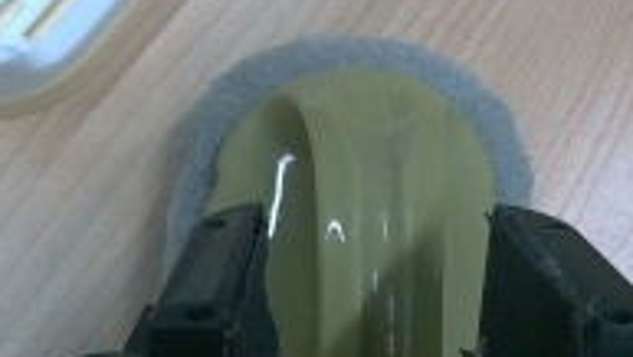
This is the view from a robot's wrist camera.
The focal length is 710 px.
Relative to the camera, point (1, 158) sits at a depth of 6.8 in.
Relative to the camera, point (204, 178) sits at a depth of 6.1 in.
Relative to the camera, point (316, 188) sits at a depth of 5.1 in.
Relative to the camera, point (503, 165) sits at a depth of 6.4 in.
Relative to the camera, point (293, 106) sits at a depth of 5.4 in.
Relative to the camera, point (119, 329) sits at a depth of 6.5 in.
